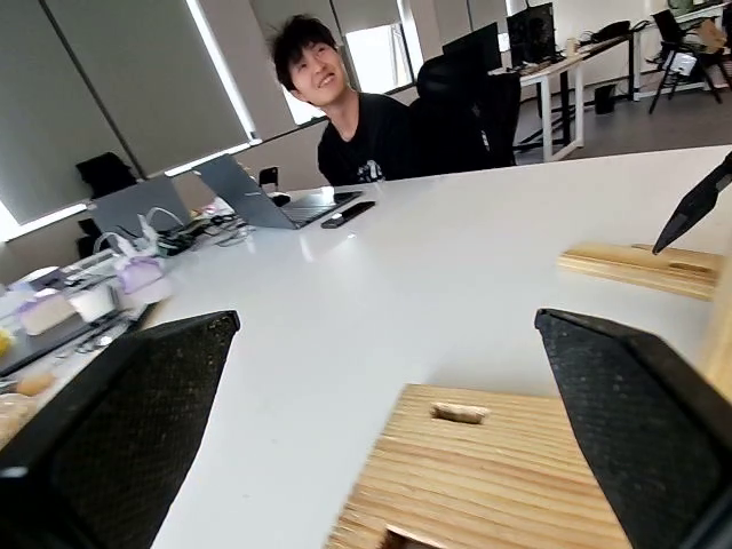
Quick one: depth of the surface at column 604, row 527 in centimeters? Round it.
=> 16 centimeters or so.
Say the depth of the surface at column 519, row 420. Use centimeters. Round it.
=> 22 centimeters.
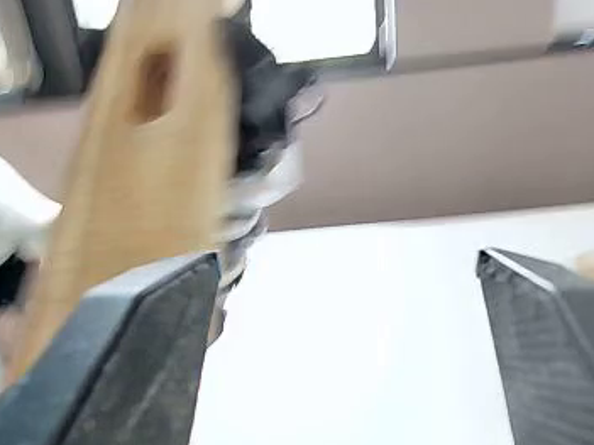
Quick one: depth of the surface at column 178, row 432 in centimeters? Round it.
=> 8 centimeters or so.
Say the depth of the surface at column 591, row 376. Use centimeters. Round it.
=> 6 centimeters.
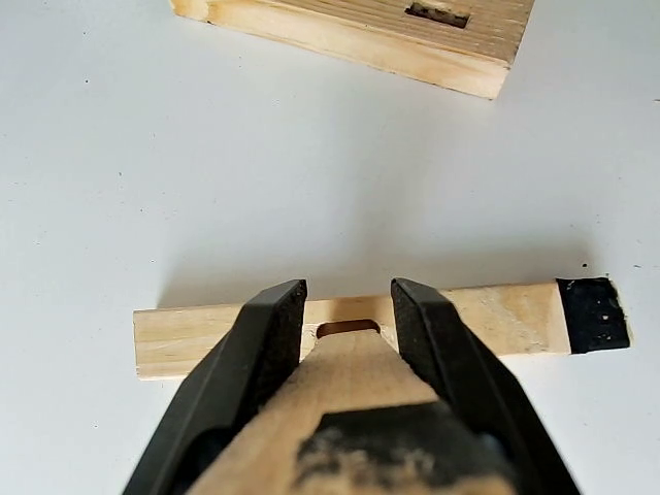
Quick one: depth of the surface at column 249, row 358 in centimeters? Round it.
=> 6 centimeters or so.
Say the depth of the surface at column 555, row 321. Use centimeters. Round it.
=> 15 centimeters.
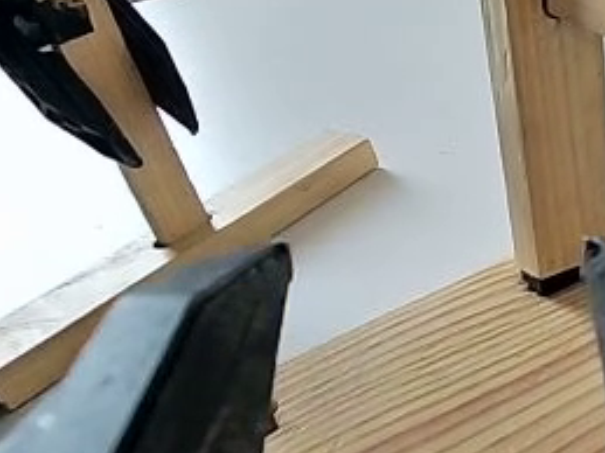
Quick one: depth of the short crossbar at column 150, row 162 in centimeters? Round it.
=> 33 centimeters or so.
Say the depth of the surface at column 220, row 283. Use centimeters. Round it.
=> 9 centimeters.
